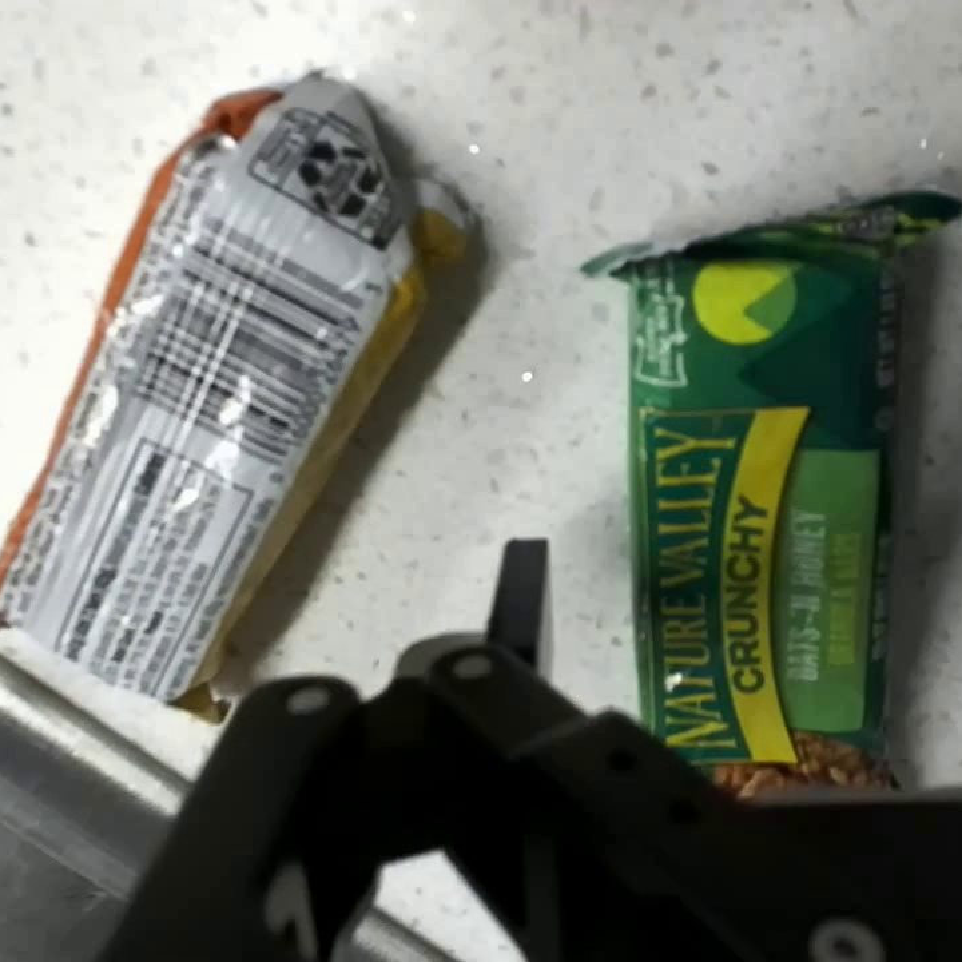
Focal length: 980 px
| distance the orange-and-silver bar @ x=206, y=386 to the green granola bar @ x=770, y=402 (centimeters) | 8.4 |
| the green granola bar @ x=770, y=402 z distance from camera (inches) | 5.7 |
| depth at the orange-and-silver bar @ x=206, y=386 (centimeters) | 14.7 |
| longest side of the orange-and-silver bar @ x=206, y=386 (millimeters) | 106 |
